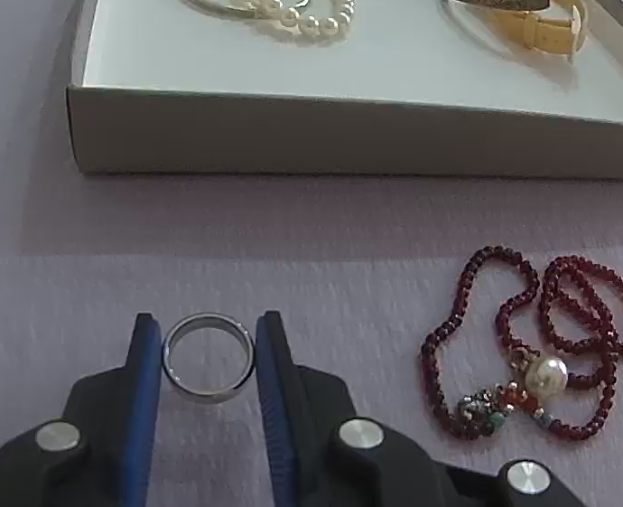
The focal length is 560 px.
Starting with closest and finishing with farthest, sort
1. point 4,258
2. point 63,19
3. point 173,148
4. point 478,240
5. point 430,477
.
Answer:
point 430,477 < point 4,258 < point 173,148 < point 478,240 < point 63,19

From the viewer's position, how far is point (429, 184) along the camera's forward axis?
7.84 inches

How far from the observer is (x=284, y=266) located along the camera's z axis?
164 mm

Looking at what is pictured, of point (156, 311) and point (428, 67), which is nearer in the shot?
point (156, 311)

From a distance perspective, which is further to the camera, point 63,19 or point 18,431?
point 63,19

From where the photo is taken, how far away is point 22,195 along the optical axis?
15.7cm

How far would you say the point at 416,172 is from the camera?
0.195m

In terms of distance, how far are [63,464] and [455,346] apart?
120 millimetres

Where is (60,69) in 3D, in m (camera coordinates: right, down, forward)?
(-0.099, -0.074, 0.198)

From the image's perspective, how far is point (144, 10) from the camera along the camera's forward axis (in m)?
0.231

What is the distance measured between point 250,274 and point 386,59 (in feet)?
0.451

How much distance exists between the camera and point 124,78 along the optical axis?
198mm

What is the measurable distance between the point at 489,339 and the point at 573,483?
2.07 inches

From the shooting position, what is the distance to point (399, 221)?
184 mm

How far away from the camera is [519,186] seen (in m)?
0.210

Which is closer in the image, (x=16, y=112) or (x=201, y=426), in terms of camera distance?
(x=201, y=426)

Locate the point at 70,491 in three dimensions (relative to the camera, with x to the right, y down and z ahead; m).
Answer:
(-0.031, 0.033, 0.066)

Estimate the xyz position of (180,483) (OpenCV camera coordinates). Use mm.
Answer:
(-29, 55, 120)

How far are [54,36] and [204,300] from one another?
0.148m

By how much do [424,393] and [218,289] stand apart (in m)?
0.065

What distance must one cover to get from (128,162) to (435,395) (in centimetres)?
11.5

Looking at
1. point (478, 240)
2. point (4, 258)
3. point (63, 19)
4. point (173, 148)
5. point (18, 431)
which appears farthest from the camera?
point (63, 19)

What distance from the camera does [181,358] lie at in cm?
13.4
